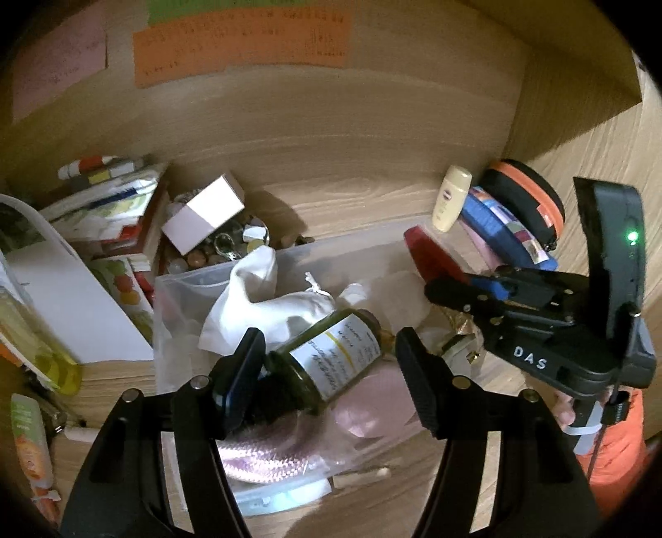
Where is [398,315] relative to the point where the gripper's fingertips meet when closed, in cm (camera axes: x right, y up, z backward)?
(4.9, 0.1, -4.7)

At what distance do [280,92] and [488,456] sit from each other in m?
0.39

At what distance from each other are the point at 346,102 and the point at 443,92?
0.452 ft

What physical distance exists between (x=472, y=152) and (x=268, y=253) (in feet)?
1.17

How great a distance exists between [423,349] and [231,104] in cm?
24.6

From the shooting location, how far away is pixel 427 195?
14.30 inches

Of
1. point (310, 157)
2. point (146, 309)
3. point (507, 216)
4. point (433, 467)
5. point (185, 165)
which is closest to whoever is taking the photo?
point (433, 467)

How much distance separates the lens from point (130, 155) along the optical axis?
173 millimetres

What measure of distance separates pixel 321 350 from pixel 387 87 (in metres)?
0.27

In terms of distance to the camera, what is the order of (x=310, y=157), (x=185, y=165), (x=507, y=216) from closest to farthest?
1. (x=185, y=165)
2. (x=310, y=157)
3. (x=507, y=216)

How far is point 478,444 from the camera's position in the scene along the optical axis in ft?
0.15

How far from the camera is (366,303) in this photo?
180 mm

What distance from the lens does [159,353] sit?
0.405 feet

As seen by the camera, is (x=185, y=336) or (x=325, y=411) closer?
(x=325, y=411)

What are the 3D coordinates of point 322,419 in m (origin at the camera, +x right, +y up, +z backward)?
(-0.004, -0.076, -0.112)

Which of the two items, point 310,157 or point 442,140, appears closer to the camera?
point 310,157

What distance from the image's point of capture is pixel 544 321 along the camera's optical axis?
0.325 ft

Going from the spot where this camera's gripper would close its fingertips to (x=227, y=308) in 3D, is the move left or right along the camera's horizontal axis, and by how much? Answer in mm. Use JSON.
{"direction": "left", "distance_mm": 67}

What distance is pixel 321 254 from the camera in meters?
0.26

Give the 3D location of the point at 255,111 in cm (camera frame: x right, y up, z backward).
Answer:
(-7.3, 15.1, -20.3)

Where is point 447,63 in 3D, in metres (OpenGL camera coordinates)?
(0.143, 0.253, -0.213)

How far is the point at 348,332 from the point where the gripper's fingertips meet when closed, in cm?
1.2

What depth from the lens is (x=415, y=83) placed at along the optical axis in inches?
9.00

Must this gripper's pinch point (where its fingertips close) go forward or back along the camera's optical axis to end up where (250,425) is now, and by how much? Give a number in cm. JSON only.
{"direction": "back", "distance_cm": 3.6}

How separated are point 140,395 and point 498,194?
0.44 metres

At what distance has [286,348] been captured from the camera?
0.12 metres

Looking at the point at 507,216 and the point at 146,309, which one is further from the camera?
the point at 507,216
